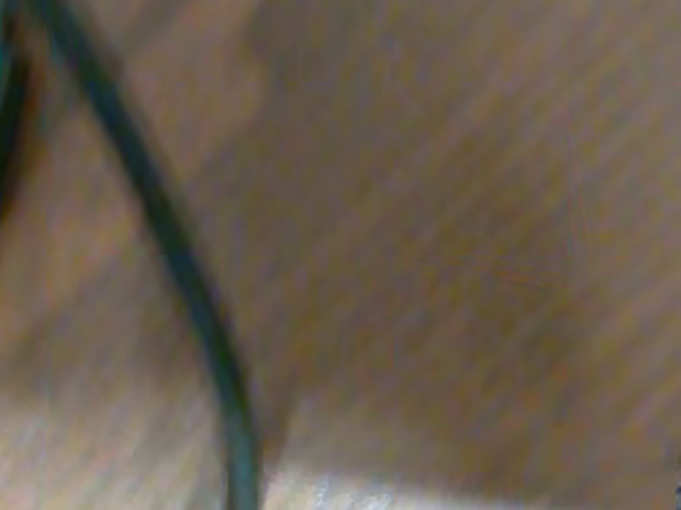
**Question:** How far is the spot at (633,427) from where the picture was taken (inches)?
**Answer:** 4.6

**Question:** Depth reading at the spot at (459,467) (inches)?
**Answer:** 4.7

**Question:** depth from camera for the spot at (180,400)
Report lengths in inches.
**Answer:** 4.8

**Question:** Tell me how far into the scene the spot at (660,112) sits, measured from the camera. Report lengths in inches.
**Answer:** 4.5

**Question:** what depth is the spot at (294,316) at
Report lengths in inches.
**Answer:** 4.7

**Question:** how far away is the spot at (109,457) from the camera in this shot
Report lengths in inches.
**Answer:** 4.8

